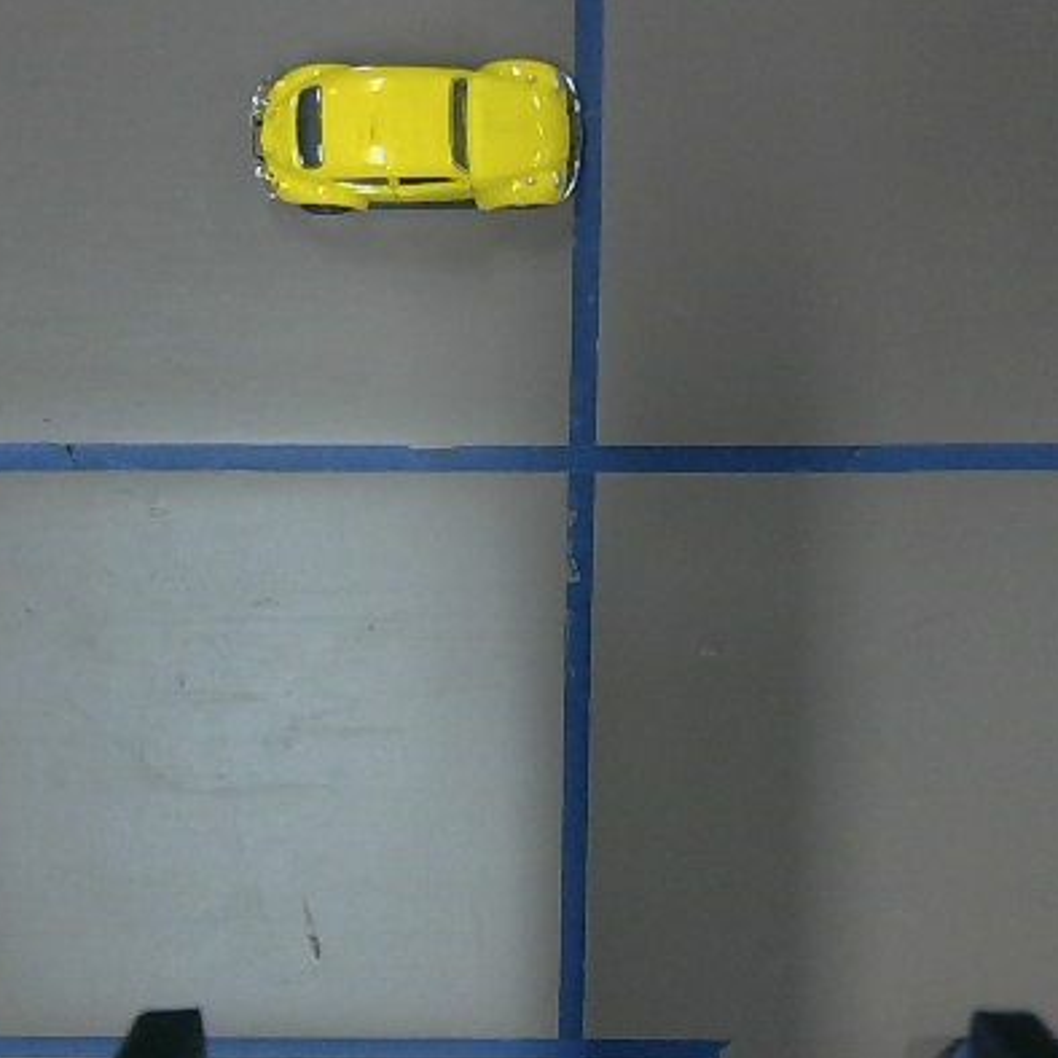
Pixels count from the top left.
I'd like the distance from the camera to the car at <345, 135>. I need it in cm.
41.8 centimeters.
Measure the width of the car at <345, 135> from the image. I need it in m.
0.044 meters.
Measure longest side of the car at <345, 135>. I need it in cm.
11.2 centimeters.
